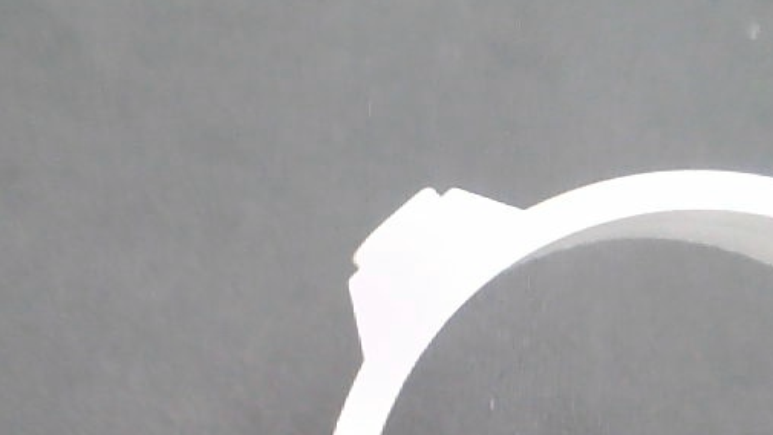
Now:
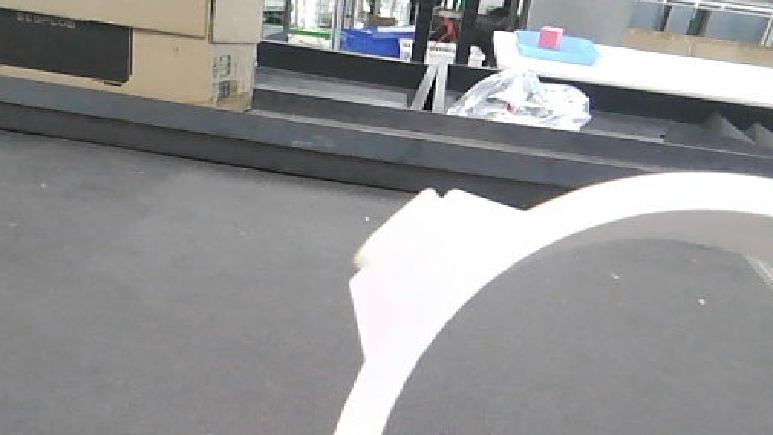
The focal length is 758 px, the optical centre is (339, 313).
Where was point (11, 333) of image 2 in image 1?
out of view
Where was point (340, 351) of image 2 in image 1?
[341, 166]
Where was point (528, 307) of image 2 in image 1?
[607, 98]
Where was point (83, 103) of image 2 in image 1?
out of view
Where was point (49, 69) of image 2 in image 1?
out of view
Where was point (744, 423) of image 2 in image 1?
out of view
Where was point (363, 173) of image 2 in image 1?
out of view
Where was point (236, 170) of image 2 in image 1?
out of view
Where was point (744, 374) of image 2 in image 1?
out of view
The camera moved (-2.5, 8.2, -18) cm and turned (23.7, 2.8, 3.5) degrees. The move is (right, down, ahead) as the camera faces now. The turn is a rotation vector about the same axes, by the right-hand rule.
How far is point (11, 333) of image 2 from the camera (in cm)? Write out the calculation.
In image 1: out of view, so can't triangulate
Estimated depth ≈ 66.7 cm
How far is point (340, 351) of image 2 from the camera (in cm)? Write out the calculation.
In image 1: (341, 166)
Lens distortion: small
Without the rotation = (341, 166) rotated by (-23.7, -2.8, -3.5) degrees = (304, 485)
Disparity in y = 485 - 351 = 134 px
Pixels from centre = 485 - 313 = 172 px
Depth = (focal length × move down - pixels from centre × move ahead) / disparity = (758 × 8.2 - 172 × (-18)) / 134 = (6215.6 - (-3096)) / 134 = 9311.6 / 134 = 69.5 cm
